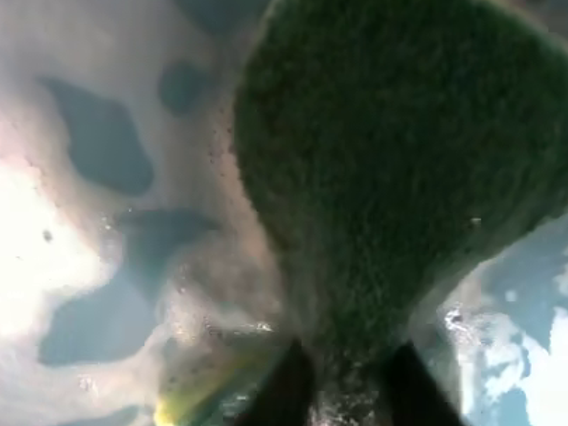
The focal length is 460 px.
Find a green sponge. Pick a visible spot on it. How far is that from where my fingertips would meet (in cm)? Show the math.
Where the fingertips would meet: pixel (345, 356), depth ≈ 9.5 cm
Green sponge: pixel (435, 129), depth ≈ 7.4 cm
Forward = object depth - fingertip depth = 7.4 - 9.5 = -2.1 cm
Right of the fingertips ≈ 1.5 cm
Down from the fingertips ≈ -4.4 cm
Straight-line distance = √(forward² + right² + down²) = √((-2.1)² + 1.5² + (-4.4)²) = 5.1 cm
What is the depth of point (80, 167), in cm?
9.0
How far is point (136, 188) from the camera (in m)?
0.09
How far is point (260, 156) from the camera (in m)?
0.08
